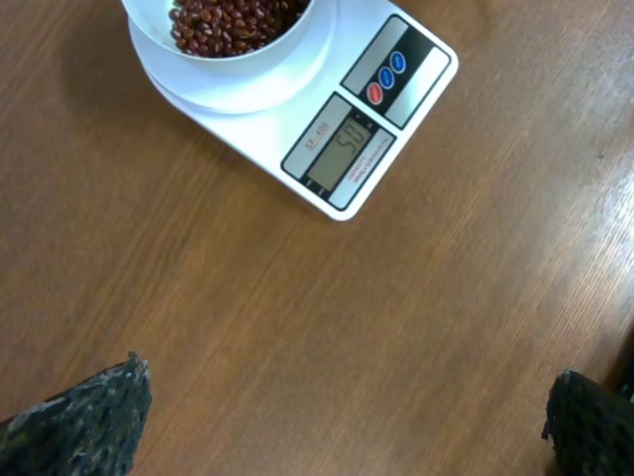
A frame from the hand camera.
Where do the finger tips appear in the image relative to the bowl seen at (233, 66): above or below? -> below
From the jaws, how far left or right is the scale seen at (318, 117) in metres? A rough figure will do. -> left by 0.03m
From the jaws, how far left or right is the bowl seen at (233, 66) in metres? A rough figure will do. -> left by 0.07m
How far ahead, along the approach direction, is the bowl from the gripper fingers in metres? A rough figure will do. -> 0.20m
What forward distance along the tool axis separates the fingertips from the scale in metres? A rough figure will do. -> 0.24m
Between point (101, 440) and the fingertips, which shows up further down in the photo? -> point (101, 440)
